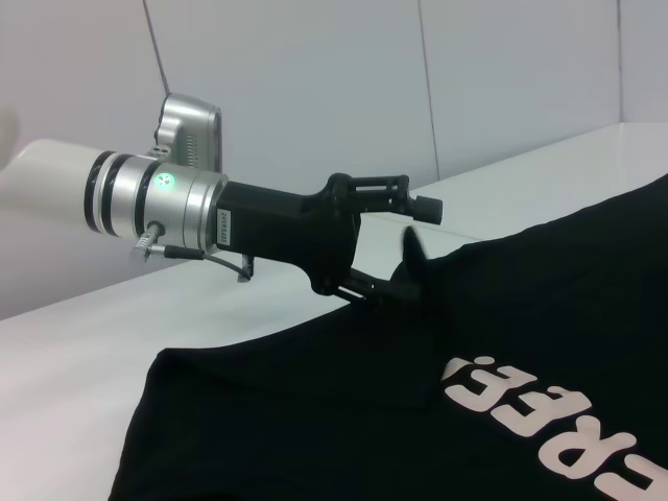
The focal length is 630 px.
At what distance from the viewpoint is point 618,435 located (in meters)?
0.33

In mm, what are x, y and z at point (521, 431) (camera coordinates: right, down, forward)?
(99, 99, 349)

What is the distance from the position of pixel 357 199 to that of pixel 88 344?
1.062 ft

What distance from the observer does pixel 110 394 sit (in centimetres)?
49.3

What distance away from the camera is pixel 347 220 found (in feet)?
1.42

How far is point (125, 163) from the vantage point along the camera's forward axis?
442mm

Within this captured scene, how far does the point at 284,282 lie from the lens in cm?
66.7

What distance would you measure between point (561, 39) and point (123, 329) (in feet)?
2.75

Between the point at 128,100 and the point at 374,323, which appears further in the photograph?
the point at 128,100

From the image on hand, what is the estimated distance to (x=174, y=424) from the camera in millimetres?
420

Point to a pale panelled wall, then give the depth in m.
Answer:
(501,73), 1.027 m

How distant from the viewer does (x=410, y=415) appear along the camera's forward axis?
0.38 m

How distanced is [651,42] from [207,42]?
0.73 metres

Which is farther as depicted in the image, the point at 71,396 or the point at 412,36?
the point at 412,36

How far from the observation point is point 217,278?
2.376ft

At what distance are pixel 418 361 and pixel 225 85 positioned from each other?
536mm

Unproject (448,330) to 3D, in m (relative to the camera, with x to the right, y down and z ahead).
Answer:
(0.082, 0.060, 0.481)

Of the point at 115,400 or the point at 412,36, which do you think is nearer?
the point at 115,400
